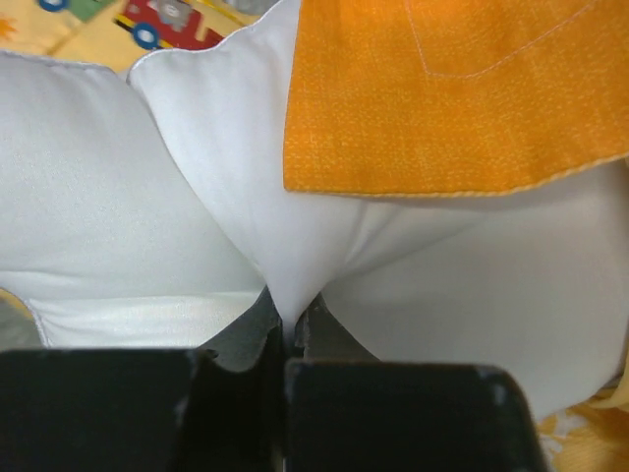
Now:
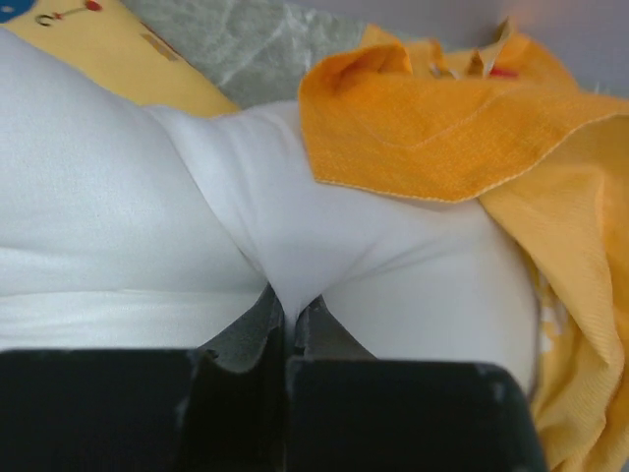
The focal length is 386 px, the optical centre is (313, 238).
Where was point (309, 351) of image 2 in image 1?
on the gripper
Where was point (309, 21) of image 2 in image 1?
out of view
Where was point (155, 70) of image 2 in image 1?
out of view
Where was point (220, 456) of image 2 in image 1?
on the gripper
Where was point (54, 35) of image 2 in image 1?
out of view
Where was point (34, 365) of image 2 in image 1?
on the gripper
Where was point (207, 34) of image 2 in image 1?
out of view
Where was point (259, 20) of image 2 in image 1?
out of view
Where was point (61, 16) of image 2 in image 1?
out of view
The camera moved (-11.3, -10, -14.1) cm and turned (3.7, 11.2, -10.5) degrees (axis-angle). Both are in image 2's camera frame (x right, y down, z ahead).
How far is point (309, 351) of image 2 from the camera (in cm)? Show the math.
In image 1: it moves with the camera, so can't triangulate
Depth by eye: about 7.8 cm
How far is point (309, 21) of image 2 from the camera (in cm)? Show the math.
In image 1: out of view, so can't triangulate
Depth by eye: about 49.4 cm
